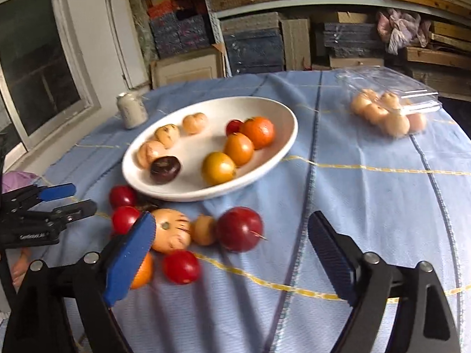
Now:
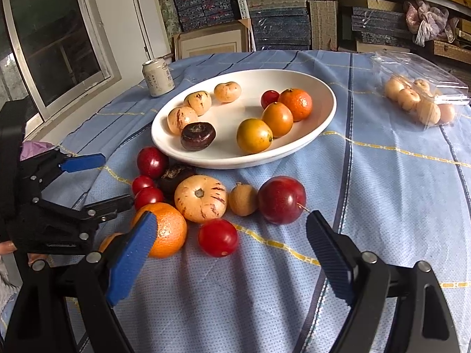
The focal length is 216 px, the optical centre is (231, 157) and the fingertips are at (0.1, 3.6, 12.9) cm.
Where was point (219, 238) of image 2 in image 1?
[182, 268]
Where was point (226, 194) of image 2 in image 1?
[190, 225]
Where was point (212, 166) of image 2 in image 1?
[177, 199]
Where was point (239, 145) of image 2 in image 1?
[203, 177]
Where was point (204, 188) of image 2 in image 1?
[170, 221]
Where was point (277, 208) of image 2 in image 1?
[235, 238]
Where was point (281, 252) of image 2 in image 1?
[241, 278]
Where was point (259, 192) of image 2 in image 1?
[217, 224]
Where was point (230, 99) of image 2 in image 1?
[197, 130]
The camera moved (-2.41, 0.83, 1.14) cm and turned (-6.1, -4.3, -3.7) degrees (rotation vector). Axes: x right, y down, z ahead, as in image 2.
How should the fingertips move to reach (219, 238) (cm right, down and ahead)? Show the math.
Match in image 1: (182, 268)
Lens distortion: too large to triangulate
Depth by eye ≈ 14.8 cm
Right of the camera ≈ -0.8 cm
Down from the camera ≈ 5.9 cm
Offset = (right, down, depth) - fingertips = (-0.8, 5.9, 14.8) - (0.1, 3.6, 12.9) = (-0.9, 2.3, 1.9) cm
Between the fingers? no
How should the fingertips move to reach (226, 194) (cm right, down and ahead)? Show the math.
Match in image 1: (190, 225)
Lens distortion: too large to triangulate
Depth by eye ≈ 18.3 cm
Right of the camera = (x - centre x) * depth / focal length = (226 - 231) * 18.3 / 216 = -0.4 cm
Down from the camera = (y - centre y) * depth / focal length = (194 - 157) * 18.3 / 216 = 3.1 cm
Offset = (right, down, depth) - fingertips = (-0.4, 3.1, 18.3) - (0.1, 3.6, 12.9) = (-0.5, -0.5, 5.4) cm
Between the fingers? no
